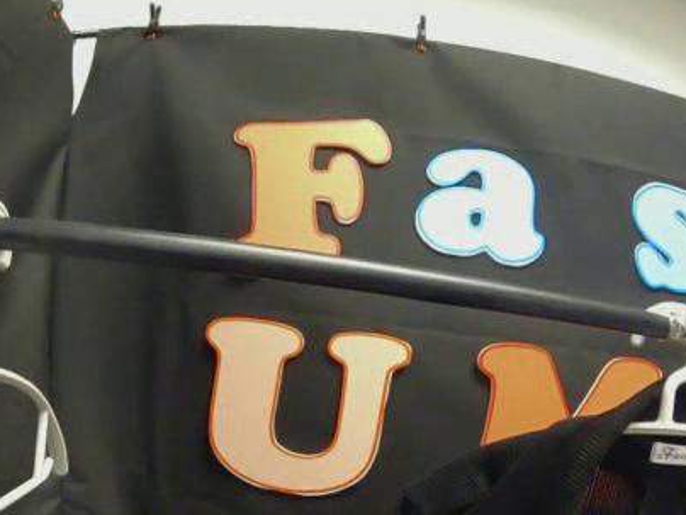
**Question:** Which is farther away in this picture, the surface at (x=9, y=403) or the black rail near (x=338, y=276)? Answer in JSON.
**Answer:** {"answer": "surface at (x=9, y=403)"}

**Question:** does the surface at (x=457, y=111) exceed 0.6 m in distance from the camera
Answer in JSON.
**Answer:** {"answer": true}

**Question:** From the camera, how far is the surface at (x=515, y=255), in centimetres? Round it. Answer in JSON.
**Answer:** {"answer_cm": 95}

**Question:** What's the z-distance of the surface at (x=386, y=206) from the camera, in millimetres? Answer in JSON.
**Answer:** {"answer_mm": 976}

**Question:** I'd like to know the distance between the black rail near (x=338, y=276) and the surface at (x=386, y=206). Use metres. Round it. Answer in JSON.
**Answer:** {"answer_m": 0.70}

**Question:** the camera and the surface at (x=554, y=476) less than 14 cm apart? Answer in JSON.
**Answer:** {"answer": false}

